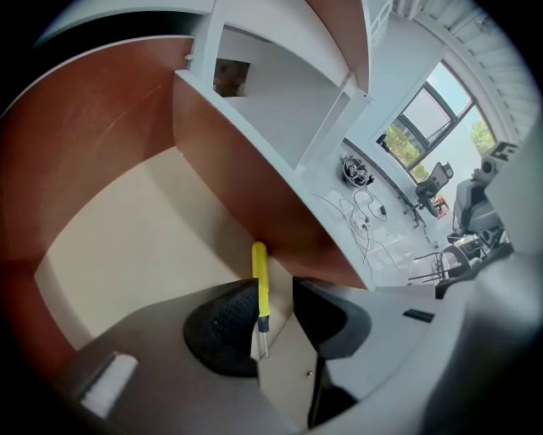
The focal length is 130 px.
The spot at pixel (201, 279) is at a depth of 12.6cm.
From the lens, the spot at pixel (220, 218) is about 14.7cm away.
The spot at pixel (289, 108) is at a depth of 47.9cm.
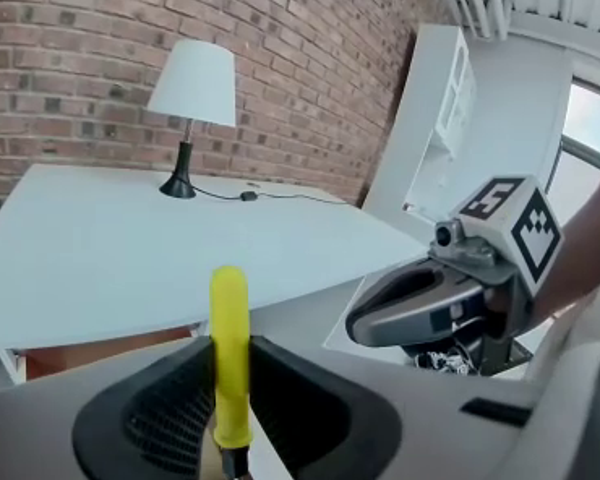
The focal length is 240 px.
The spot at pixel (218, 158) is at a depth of 84.8cm.
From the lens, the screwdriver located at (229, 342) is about 10.7cm away.
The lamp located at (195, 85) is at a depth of 41.3cm.
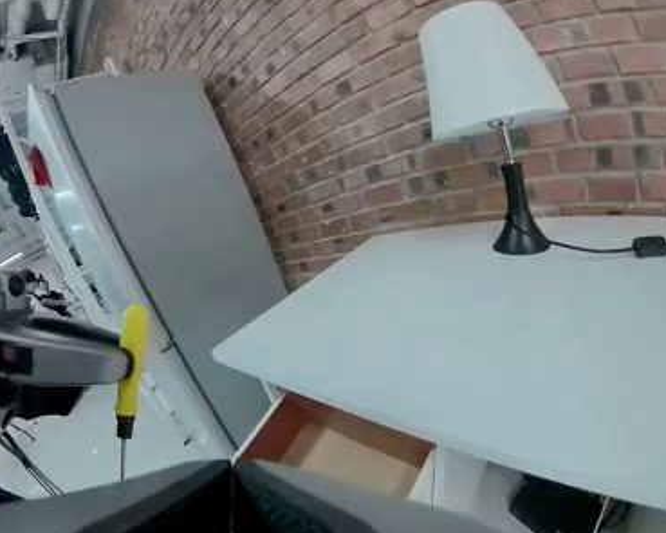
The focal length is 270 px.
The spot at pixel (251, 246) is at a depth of 96.9cm.
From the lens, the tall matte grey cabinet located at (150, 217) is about 67.5cm away.
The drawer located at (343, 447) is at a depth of 45.4cm.
